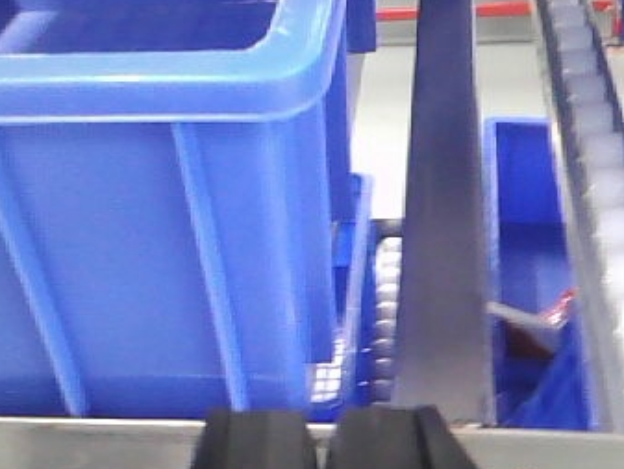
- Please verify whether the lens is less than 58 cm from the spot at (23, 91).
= Yes
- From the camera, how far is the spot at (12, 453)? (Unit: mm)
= 367
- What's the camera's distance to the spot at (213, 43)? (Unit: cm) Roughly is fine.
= 67
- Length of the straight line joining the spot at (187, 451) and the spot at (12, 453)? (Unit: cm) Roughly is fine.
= 7
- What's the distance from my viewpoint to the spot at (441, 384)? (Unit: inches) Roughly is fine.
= 14
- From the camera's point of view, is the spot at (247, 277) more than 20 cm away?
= Yes
